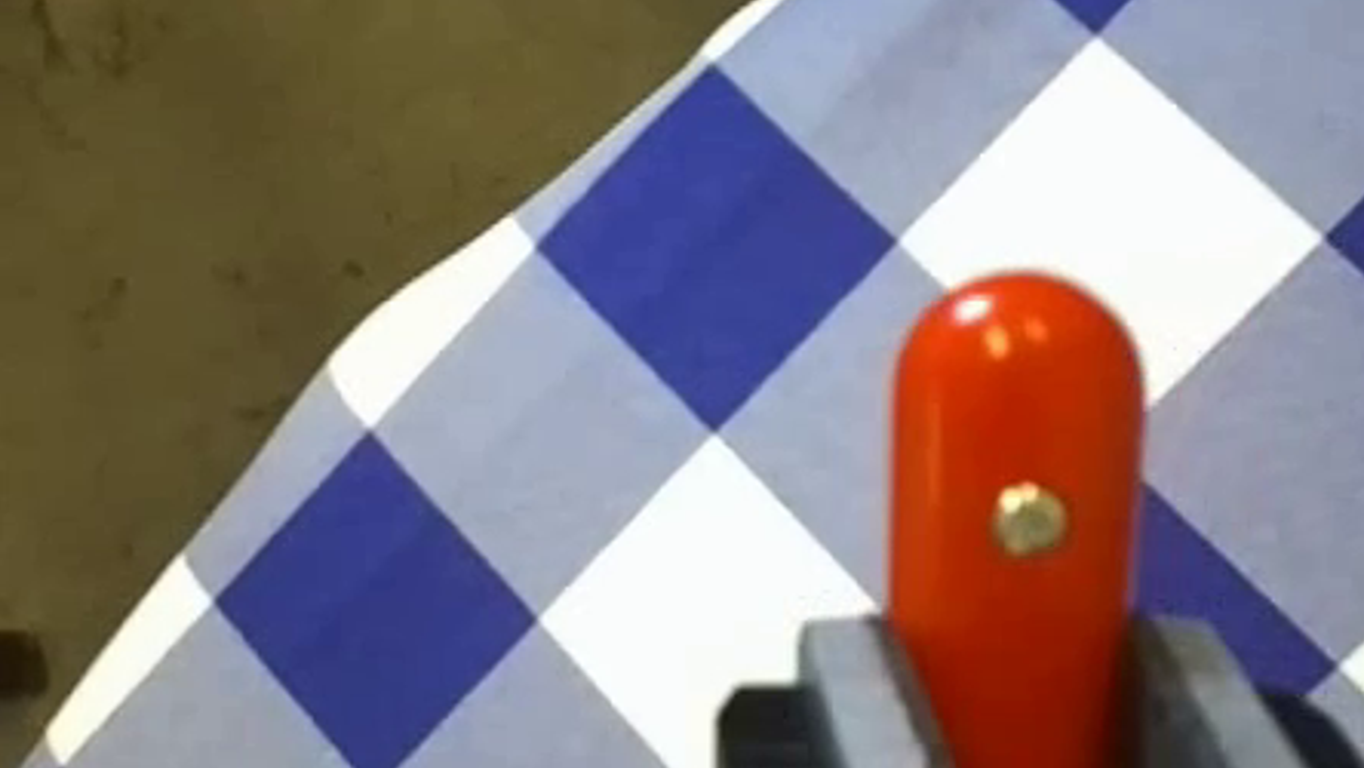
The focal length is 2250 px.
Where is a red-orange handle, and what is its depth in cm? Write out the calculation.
Location: (1018, 403)
Endpoints: (911, 654), (1117, 661)
Apparent span = √((1117 - 911)² + (661 - 654)²) = 206 px
Physical span ≈ 1.5 cm
Distance from the camera = focal length × physical span / apparent span = 2250 × 1.5 / 206 = 16.4 cm
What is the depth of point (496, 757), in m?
0.364
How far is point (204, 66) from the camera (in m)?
1.289
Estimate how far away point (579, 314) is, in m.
0.362
